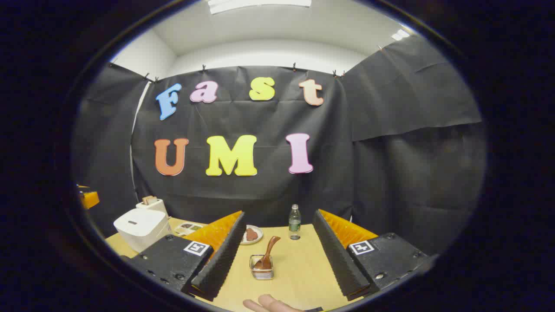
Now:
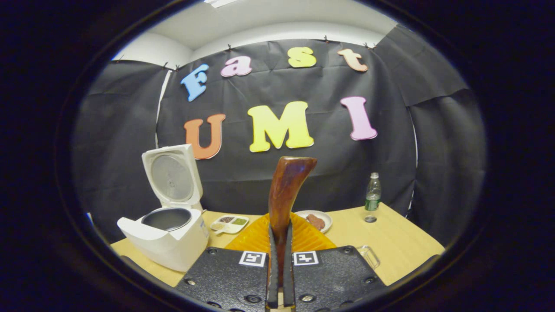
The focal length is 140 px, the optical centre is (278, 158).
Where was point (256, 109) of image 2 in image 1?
[213, 139]
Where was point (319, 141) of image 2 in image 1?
[261, 172]
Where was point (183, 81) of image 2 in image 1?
[158, 98]
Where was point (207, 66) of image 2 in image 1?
[180, 87]
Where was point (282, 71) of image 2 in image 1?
[241, 103]
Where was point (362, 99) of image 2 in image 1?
[306, 136]
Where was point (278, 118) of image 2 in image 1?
[230, 148]
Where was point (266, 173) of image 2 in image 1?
[218, 193]
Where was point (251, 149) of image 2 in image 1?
[207, 172]
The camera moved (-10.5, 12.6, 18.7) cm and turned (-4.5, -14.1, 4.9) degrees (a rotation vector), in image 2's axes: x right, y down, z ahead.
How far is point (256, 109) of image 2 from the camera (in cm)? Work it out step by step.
In image 1: (213, 139)
Lens distortion: too large to triangulate
Depth ≈ 76.0 cm
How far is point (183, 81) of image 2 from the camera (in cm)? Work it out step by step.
In image 1: (158, 98)
Lens distortion: too large to triangulate
Depth ≈ 75.2 cm
